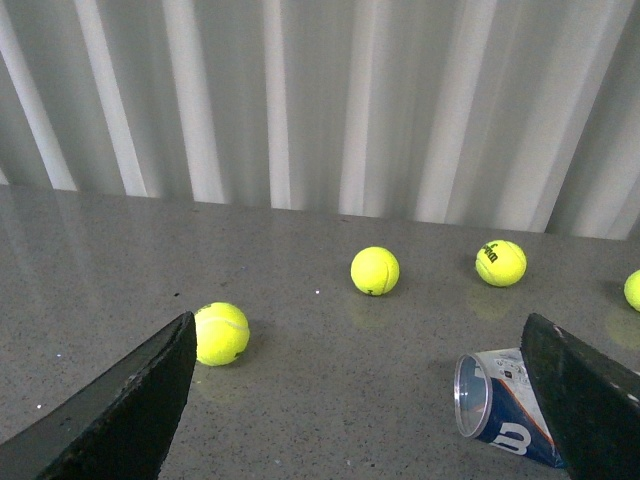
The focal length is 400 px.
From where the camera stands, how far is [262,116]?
0.688 m

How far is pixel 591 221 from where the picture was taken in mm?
722

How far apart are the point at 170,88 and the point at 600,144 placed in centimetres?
73.5

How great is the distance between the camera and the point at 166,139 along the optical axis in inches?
29.71

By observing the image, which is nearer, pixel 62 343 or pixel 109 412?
pixel 109 412

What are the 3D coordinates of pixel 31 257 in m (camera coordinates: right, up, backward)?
(-0.437, -0.017, -0.600)

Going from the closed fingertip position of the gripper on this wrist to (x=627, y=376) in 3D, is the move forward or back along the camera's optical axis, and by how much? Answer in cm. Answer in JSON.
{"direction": "back", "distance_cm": 2.6}

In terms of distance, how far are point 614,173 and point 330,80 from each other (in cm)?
50.3

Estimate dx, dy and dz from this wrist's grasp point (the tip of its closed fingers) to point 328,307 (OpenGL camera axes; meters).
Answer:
(0.003, -0.060, -0.431)

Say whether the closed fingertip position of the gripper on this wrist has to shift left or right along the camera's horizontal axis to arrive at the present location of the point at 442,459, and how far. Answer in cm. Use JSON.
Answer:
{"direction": "right", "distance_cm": 10.2}

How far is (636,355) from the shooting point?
485 mm

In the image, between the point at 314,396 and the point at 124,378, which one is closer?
the point at 124,378

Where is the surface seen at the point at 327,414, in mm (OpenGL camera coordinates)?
(8, -166, -392)

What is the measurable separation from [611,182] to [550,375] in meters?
0.753

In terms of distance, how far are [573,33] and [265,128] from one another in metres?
0.488

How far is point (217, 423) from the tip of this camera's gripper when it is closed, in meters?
0.331

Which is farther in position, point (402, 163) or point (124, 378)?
point (402, 163)

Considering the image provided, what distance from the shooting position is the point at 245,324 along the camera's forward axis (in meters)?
0.438

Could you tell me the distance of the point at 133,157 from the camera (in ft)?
2.489

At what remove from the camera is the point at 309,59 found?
63.0 centimetres

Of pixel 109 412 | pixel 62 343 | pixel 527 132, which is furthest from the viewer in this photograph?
pixel 527 132

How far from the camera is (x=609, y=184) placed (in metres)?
0.680

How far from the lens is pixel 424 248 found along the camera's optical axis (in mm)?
681

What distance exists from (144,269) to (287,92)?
0.355 m

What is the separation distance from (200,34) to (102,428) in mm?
684

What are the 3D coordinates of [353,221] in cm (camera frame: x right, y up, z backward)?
(6.4, 4.6, -75.0)

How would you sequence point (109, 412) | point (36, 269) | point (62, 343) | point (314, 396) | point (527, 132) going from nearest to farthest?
point (109, 412) → point (314, 396) → point (62, 343) → point (36, 269) → point (527, 132)
